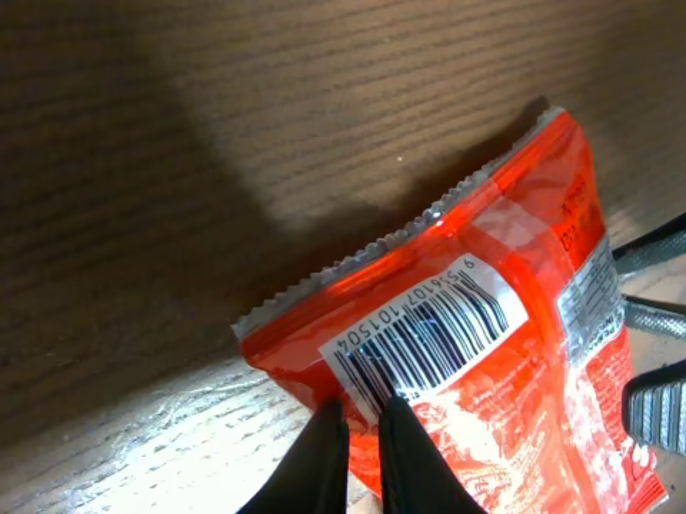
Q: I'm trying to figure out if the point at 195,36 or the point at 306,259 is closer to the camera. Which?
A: The point at 195,36.
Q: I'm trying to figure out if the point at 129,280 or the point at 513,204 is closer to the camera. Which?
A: The point at 129,280.
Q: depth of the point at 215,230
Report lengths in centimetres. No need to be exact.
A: 10 cm.
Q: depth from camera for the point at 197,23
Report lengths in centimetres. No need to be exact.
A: 9 cm.
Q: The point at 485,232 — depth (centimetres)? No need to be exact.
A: 11 cm.
